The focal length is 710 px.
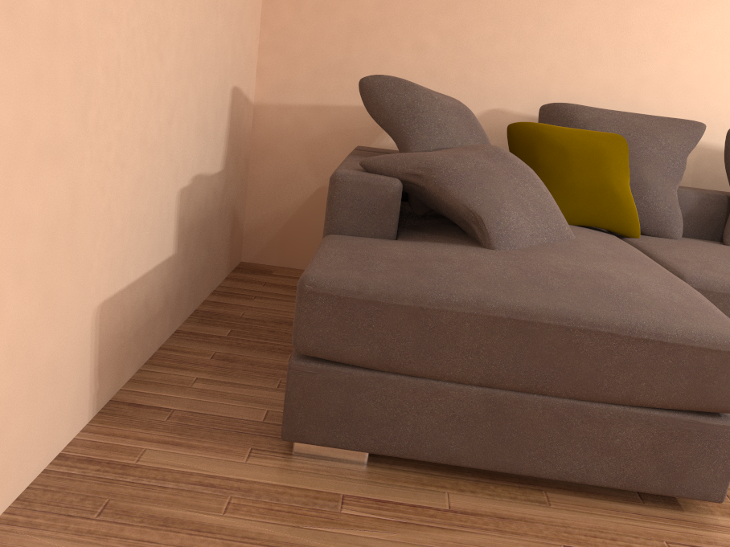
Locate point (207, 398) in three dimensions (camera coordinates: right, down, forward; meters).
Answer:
(-0.52, 0.42, 2.36)

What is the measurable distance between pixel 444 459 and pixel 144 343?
1.17 meters

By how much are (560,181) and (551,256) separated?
90cm

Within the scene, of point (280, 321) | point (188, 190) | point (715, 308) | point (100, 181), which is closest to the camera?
point (100, 181)

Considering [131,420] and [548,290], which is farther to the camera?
[131,420]

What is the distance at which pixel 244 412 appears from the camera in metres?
2.30

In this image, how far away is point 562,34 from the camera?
369cm

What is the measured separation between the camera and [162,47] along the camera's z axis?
2322 millimetres

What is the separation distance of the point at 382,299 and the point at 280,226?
86.6 inches

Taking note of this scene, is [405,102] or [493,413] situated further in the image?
[405,102]

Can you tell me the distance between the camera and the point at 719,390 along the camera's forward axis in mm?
1931

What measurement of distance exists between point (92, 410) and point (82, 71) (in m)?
0.99

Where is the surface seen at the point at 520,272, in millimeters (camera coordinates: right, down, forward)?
(461, -2, 2123)

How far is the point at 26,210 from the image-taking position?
158 centimetres

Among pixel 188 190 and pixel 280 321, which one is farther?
pixel 280 321

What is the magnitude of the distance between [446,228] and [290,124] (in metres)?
1.51

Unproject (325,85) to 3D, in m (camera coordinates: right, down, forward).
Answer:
(-0.21, -1.01, 3.82)

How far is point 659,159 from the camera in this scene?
3.31 metres

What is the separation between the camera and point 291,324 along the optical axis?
3.16 meters

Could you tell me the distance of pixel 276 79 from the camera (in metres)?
3.83

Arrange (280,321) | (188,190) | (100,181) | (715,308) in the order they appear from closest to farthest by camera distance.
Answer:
(100,181)
(715,308)
(188,190)
(280,321)

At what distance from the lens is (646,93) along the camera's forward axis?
3.74 m

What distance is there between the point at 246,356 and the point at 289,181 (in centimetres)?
147
